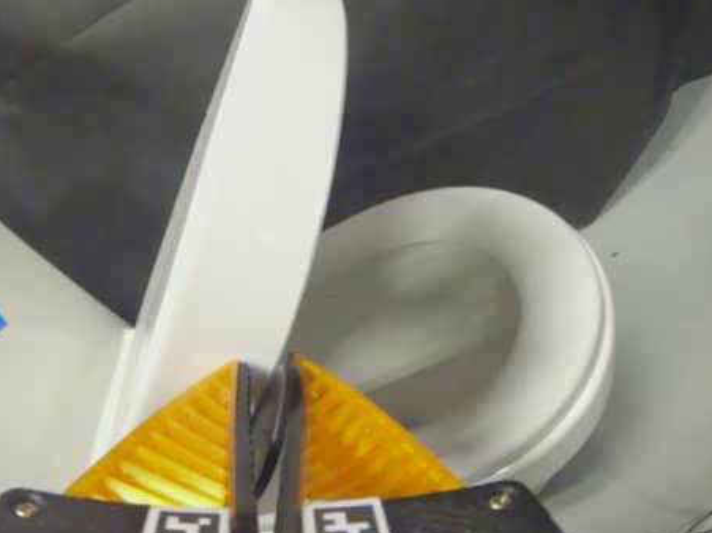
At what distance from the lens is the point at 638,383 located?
1.928 feet

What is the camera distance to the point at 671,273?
2.198ft

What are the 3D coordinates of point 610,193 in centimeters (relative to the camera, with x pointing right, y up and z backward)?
(46.3, 12.7, -84.9)

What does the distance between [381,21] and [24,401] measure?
0.62 m

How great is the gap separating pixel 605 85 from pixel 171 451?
0.81m

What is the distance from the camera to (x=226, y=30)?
558 mm

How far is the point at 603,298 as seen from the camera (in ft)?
1.02

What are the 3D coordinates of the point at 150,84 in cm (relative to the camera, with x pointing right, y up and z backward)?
(-26.5, 26.8, -59.4)

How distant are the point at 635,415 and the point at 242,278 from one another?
0.61 meters

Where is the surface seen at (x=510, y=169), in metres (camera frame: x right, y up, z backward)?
(0.244, 0.162, -0.769)

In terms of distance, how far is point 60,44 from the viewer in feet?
1.75

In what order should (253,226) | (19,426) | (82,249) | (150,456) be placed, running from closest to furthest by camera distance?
(150,456), (253,226), (19,426), (82,249)

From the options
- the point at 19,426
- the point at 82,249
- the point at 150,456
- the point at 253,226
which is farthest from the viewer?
the point at 82,249

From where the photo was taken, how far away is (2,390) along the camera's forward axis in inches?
14.31

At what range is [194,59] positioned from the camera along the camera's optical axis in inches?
22.81

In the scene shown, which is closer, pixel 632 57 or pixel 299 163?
pixel 299 163

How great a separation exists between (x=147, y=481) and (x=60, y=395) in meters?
0.42

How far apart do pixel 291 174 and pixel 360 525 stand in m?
0.10

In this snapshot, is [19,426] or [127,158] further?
[127,158]

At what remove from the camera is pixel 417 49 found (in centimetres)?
60.9

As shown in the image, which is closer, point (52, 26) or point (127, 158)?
point (52, 26)

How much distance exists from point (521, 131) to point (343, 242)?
1.333 ft

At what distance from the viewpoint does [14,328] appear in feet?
1.33
